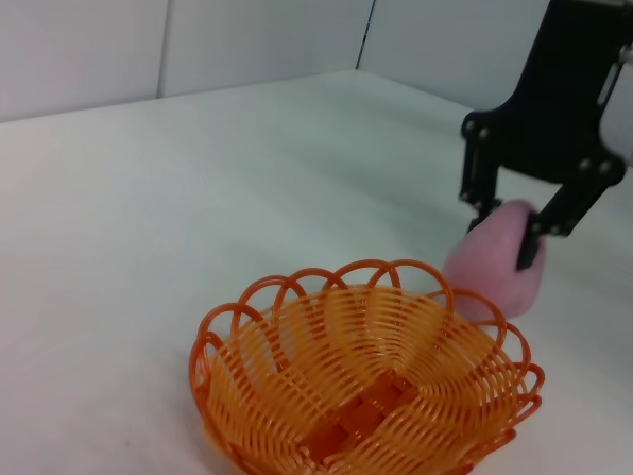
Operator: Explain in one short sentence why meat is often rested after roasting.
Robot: Resting lets the juices settle back through the meat so it stays moist when cut.
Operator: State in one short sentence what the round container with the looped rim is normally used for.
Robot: It is normally used for holding or serving things such as fruit or bread.
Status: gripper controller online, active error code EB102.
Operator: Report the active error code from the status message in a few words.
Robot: The code is EB102.
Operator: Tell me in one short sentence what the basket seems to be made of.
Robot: The basket seems to be made of woven plastic strands.
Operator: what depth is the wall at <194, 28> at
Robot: 55.0 cm.
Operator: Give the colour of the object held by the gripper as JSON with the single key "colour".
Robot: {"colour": "pink"}
